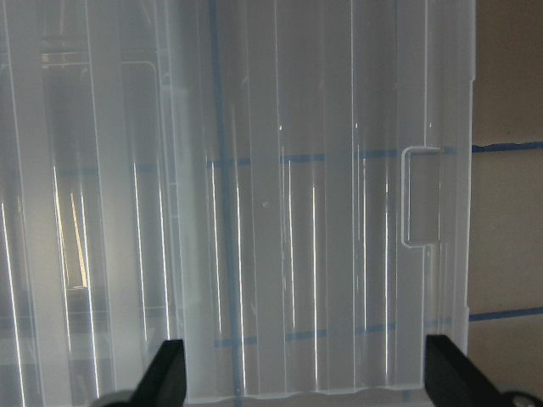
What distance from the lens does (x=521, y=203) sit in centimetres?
54.7

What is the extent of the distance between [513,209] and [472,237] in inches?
2.77

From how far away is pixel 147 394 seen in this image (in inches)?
4.37

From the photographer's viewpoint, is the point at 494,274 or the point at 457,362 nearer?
the point at 457,362

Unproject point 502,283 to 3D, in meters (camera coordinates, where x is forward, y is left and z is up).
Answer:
(0.558, -0.325, -0.114)

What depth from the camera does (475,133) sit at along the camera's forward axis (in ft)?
1.739

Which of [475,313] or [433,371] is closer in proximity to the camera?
[433,371]

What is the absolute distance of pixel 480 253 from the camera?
1.803 feet

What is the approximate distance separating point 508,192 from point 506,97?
5.07 inches

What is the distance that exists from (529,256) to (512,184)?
0.108 metres

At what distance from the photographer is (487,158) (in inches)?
21.07

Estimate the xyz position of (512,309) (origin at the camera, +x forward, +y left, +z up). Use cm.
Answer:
(56.5, -34.3, -15.2)

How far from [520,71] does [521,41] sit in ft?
0.127

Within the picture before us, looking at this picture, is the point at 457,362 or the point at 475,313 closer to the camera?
the point at 457,362

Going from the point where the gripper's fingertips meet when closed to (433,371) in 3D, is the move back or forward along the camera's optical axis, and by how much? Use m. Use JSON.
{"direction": "back", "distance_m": 0.021}

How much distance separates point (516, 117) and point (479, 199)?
12.1cm

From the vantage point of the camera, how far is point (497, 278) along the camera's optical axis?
556 millimetres

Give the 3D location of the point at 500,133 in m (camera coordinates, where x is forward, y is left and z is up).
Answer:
(0.533, -0.307, 0.095)

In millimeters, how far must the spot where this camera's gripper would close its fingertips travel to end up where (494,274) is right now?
498

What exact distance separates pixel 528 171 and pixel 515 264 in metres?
0.131

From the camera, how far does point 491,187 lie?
0.540 m

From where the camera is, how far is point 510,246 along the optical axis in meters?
0.553

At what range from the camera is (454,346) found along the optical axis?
13.1 cm

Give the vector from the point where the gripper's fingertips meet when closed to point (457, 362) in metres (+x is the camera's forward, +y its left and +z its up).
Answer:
(-0.034, -0.047, 0.007)
